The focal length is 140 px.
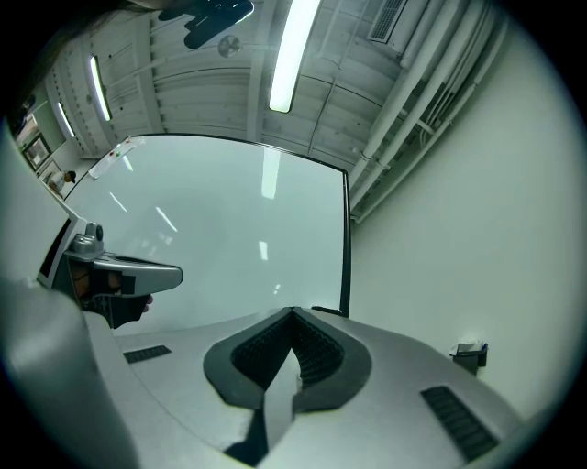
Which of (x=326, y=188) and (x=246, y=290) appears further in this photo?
(x=326, y=188)

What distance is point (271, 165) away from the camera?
15.52 inches

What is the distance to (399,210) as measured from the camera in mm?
1155

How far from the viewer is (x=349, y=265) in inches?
10.89

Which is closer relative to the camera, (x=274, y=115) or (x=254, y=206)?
(x=254, y=206)

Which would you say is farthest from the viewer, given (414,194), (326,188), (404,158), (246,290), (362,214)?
(362,214)

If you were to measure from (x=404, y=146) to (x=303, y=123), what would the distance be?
1155 millimetres

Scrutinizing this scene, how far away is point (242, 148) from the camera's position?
413mm

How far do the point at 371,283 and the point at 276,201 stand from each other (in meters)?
1.41

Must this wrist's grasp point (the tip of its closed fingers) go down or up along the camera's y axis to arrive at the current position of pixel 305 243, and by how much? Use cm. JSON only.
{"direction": "up", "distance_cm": 4.0}

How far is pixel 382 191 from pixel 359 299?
1249mm

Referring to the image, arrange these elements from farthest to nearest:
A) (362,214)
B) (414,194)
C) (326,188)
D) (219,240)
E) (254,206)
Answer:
(362,214)
(414,194)
(326,188)
(254,206)
(219,240)

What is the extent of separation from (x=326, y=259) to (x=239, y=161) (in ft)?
1.23

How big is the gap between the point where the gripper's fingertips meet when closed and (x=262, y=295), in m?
0.14

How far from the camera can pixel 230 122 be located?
1.29 m

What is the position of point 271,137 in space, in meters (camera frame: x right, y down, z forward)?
(-0.259, -1.161, 1.412)

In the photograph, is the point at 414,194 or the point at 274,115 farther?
the point at 274,115

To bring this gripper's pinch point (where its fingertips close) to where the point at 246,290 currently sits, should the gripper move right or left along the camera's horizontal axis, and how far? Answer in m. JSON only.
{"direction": "left", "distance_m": 0.076}

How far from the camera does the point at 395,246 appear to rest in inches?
44.06

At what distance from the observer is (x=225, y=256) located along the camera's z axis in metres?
0.24

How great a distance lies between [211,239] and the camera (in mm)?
251

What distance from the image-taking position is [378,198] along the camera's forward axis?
1.43m

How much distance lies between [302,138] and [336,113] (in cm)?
45.9

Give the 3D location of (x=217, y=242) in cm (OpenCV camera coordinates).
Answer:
(-14.9, 1.1, 25.2)

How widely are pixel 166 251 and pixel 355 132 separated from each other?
1739 millimetres

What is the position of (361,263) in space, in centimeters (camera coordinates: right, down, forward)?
(80.0, 31.3, 153.3)

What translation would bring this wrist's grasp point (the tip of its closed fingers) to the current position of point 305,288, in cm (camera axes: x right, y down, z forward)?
(2.9, 4.1, 14.0)
